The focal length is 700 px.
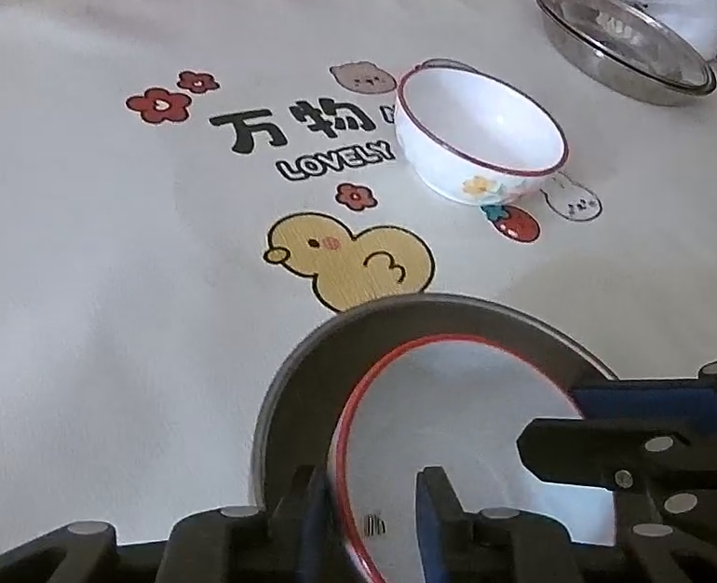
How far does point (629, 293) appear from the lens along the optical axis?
32.7 centimetres

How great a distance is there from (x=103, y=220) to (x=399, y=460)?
0.167 metres

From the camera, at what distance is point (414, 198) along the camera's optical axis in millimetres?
327

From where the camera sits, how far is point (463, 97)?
1.160 feet

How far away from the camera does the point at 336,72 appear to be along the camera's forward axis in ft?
1.286

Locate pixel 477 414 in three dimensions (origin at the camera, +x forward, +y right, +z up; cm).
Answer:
(17.5, 3.0, -3.2)

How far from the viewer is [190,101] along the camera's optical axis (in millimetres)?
332

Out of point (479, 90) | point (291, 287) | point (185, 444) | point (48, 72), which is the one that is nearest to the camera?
point (185, 444)

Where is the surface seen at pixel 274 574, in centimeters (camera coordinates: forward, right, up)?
(9.5, -1.2, -4.1)

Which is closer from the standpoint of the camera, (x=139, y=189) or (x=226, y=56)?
(x=139, y=189)

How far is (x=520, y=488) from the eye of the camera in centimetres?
17.8

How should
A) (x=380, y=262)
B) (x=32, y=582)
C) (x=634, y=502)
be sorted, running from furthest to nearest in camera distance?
(x=380, y=262) > (x=634, y=502) > (x=32, y=582)

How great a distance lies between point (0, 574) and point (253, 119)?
28.6cm

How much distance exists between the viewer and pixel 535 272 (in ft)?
1.039

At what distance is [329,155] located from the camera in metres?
0.333

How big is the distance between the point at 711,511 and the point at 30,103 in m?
0.319

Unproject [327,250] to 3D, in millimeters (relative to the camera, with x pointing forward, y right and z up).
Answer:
(287, -13, 17)

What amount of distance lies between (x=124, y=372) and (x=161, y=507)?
50 mm

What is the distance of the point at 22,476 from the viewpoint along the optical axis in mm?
183

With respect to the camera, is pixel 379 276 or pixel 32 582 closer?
pixel 32 582

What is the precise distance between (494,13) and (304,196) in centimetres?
31.9

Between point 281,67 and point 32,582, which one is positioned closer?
point 32,582

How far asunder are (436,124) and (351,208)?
72 millimetres
